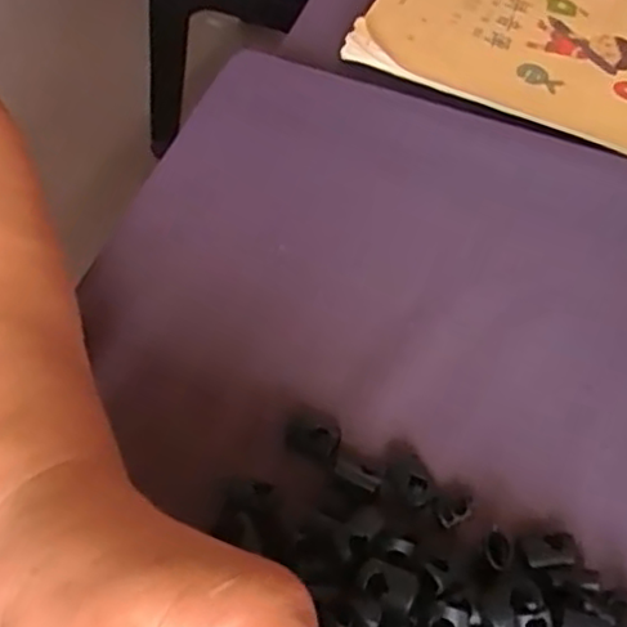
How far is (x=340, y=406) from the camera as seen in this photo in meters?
0.320

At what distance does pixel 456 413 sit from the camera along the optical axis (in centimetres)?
31.8

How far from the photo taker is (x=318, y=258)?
35.7 centimetres

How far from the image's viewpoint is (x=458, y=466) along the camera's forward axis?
0.303 metres

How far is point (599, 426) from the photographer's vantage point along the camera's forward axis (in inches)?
12.26

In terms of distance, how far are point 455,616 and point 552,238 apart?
189 millimetres

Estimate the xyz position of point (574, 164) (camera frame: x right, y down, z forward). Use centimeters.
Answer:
(13.9, -7.9, 39.5)

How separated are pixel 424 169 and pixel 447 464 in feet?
0.498

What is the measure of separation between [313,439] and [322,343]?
0.175 ft

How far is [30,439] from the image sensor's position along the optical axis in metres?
0.230

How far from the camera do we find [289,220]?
365mm

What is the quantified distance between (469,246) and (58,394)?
19.5cm

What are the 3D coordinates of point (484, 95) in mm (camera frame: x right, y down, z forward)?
(98, -123, 427)

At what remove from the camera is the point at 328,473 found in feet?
0.951

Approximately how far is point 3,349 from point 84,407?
0.032 meters

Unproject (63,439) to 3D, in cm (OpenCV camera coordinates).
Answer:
(-7.2, 3.7, 23.3)

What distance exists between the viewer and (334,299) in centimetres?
34.7
